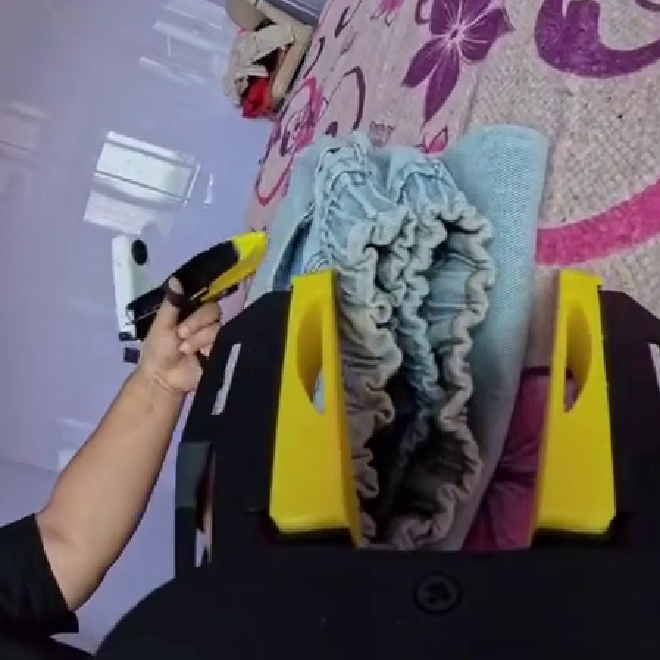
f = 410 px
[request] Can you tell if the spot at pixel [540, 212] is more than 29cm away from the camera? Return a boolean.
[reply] false
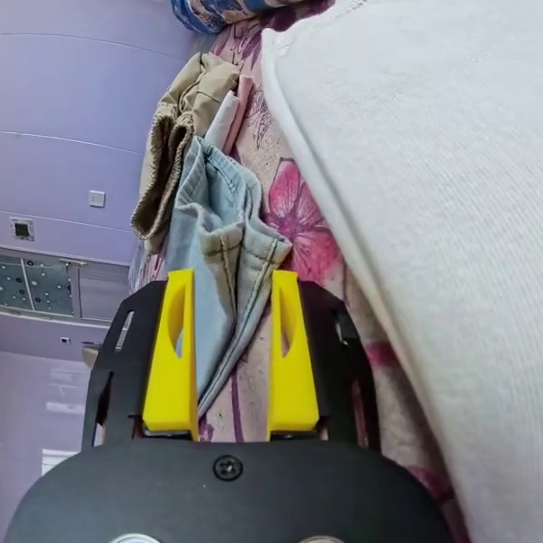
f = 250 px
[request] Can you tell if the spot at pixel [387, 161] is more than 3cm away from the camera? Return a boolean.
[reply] true
